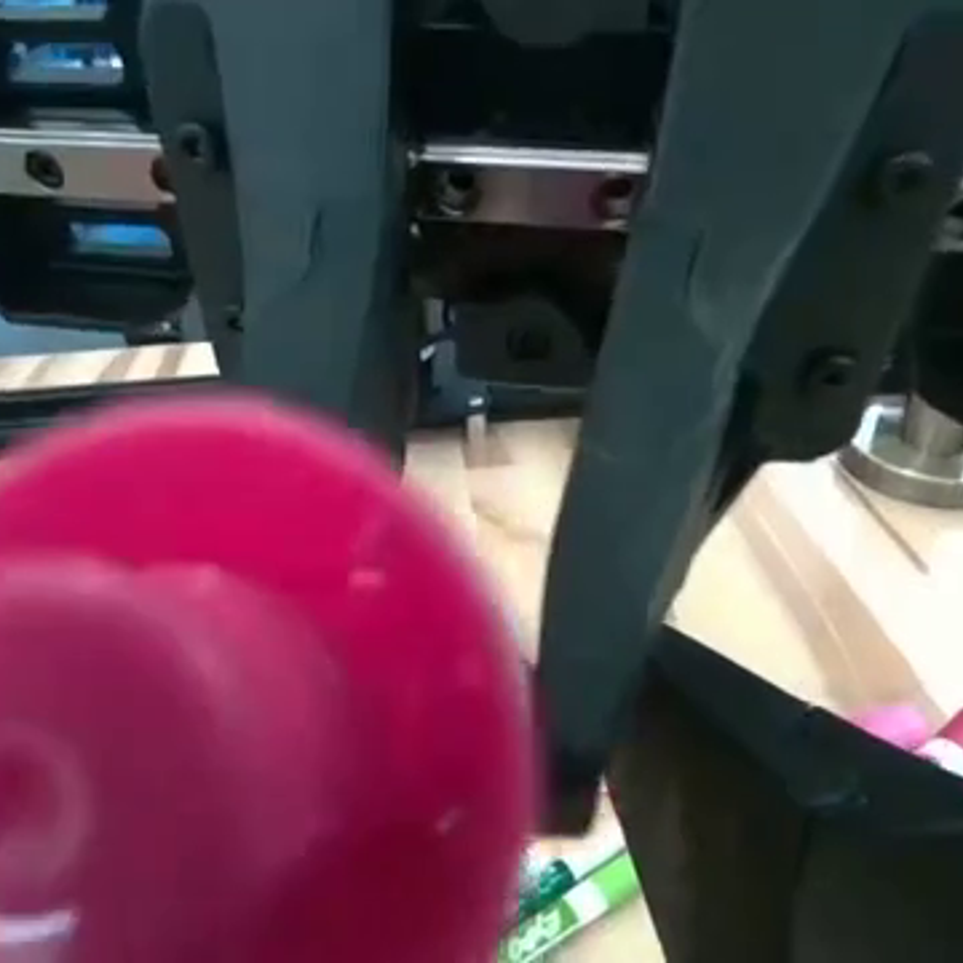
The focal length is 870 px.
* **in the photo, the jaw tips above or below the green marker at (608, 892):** above
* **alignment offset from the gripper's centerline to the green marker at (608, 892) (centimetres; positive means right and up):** 6.1, -17.2
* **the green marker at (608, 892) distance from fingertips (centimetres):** 22.5
